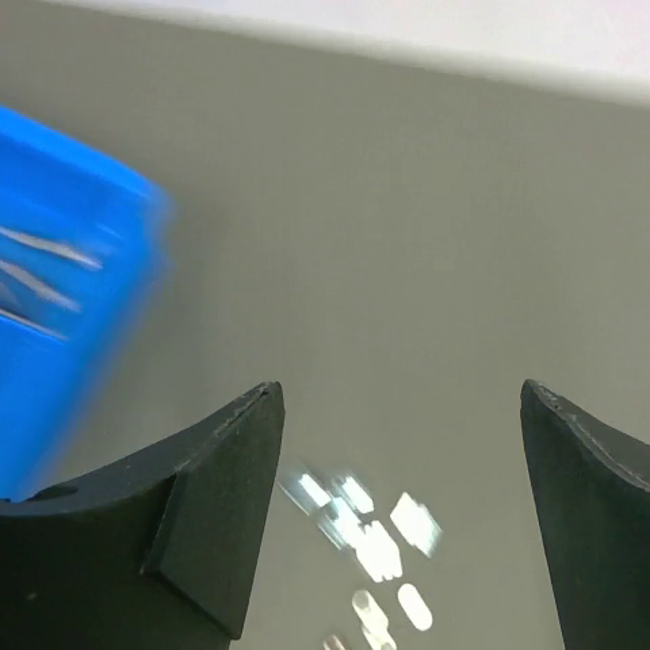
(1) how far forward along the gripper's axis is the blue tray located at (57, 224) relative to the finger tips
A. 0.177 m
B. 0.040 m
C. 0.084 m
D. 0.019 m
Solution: A
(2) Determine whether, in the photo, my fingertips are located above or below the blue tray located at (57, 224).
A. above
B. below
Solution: B
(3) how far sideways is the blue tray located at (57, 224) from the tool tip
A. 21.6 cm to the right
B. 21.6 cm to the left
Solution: B
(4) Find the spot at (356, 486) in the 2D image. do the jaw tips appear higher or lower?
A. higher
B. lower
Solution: A
